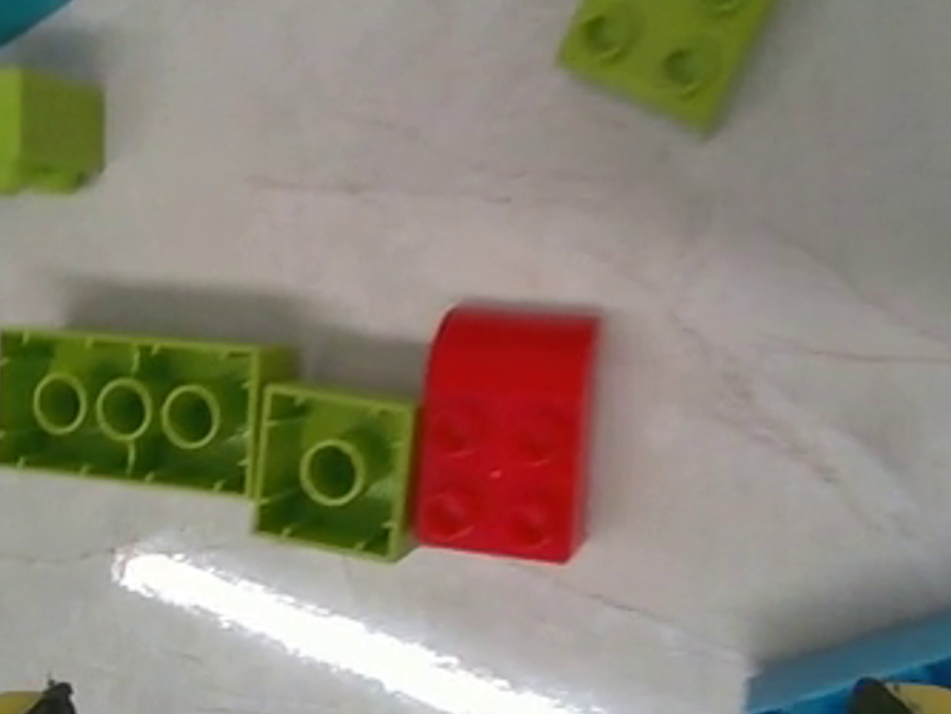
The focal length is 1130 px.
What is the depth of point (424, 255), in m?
0.241
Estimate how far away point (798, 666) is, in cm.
21.4
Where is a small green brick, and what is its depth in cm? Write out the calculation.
Position in the image: (338, 469)
Edges: (326, 546), (345, 393)
Apparent size = sqrt((345 - 326)^2 + (546 - 393)^2) = 154 px
Real size ≈ 3.1 cm
Depth = focal length * real size / apparent size = 1130 * 3.1 / 154 = 22.7 cm
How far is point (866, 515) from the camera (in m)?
0.217
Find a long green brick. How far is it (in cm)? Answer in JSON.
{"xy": [147, 409], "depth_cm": 23.6}
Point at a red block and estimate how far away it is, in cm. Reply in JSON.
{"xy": [506, 432], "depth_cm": 21.8}
